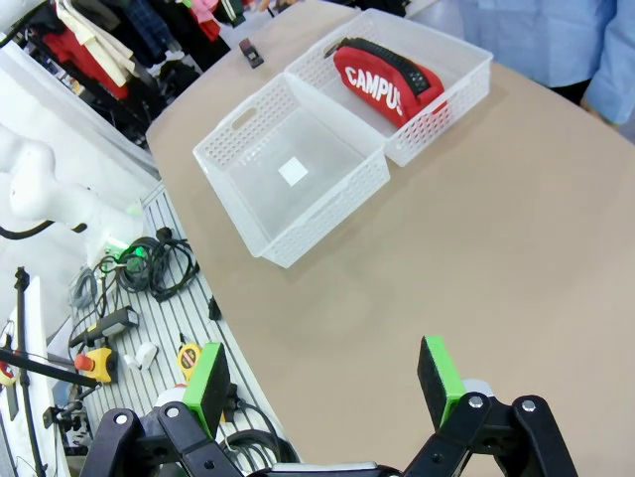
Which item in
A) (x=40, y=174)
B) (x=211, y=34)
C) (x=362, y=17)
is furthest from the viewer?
(x=211, y=34)

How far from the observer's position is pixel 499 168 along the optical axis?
0.423 metres

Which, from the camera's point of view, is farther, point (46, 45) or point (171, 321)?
point (46, 45)

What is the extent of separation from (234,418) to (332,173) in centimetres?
45.0

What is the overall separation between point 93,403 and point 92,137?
150.2cm

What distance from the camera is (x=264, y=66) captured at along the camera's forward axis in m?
0.767

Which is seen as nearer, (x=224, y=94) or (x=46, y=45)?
(x=224, y=94)

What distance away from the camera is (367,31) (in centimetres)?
59.9

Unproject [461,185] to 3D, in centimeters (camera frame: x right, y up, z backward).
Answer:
(18.6, 7.7, -43.7)

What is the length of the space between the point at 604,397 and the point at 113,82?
205.6cm

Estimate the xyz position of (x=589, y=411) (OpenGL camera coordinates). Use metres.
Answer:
(0.279, -0.170, -0.265)

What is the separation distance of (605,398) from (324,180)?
0.472 m

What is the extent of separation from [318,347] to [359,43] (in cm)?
43.5

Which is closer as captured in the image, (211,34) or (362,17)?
(362,17)

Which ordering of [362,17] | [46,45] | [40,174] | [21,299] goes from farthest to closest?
[46,45] → [21,299] → [40,174] → [362,17]

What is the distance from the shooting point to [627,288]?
11.52 inches

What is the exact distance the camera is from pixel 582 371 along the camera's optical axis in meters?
0.287

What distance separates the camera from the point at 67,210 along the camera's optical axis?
721 millimetres

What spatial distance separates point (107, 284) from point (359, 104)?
800 millimetres

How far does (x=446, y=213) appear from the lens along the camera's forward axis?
431mm

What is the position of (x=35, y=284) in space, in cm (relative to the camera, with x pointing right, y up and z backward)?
(-99.8, -13.8, -99.5)

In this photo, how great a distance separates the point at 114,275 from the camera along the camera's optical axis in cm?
87.4

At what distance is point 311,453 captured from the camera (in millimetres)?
376
